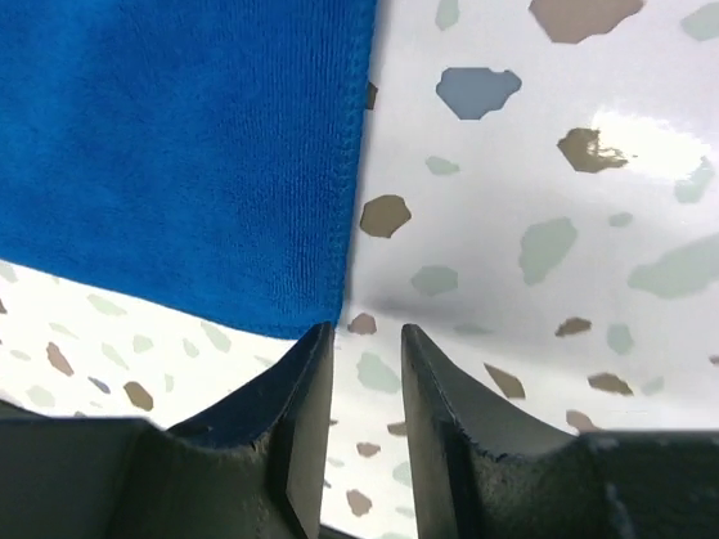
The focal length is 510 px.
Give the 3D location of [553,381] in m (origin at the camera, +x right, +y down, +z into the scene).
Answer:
(0.062, 0.036, 0.159)

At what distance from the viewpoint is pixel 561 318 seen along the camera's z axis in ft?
0.48

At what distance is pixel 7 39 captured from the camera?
141mm

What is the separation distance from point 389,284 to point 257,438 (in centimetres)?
9.4

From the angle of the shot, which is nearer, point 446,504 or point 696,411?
point 446,504

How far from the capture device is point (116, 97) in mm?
142

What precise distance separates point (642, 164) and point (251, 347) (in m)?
0.14

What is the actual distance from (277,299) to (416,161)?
0.07 metres

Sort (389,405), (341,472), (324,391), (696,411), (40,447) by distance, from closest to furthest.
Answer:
(40,447)
(324,391)
(696,411)
(389,405)
(341,472)

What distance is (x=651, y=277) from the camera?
13.1 centimetres

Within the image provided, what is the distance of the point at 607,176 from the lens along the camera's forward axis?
0.12 metres

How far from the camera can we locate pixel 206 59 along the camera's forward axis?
12.8cm

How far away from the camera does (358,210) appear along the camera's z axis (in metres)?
0.14

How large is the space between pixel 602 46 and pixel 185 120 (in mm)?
105

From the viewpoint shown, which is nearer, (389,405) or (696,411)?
(696,411)

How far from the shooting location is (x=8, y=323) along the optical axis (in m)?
0.23

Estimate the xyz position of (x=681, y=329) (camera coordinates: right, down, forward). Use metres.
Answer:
(0.089, 0.017, 0.136)

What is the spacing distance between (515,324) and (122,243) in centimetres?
13.3

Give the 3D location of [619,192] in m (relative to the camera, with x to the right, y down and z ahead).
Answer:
(0.063, -0.019, 0.121)

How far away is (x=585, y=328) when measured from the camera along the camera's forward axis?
14.5 centimetres

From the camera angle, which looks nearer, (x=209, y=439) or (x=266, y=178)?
(x=209, y=439)

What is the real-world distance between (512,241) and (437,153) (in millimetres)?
31

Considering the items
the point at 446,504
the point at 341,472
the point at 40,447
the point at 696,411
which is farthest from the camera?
the point at 341,472
